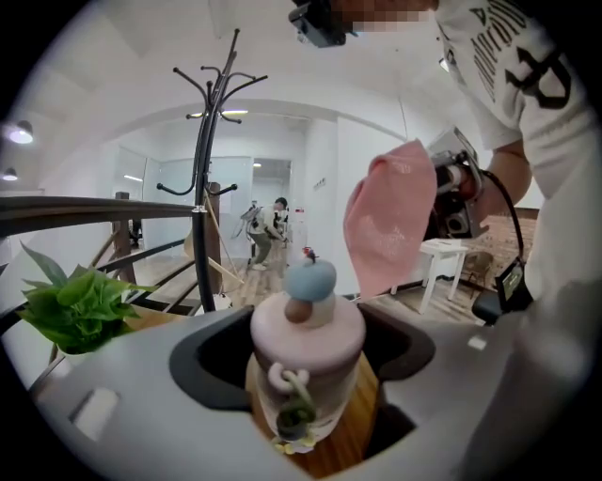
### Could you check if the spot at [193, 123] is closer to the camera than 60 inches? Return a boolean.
False

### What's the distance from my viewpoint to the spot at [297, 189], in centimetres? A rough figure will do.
308 centimetres from the camera.

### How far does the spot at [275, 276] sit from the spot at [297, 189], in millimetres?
roughly 1952 millimetres

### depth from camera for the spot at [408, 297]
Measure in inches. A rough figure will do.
64 inches or so.

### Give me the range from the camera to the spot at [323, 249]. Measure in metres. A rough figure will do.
Roughly 1.82 metres from the viewpoint.

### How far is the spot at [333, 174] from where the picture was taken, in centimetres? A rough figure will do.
Around 151 centimetres.

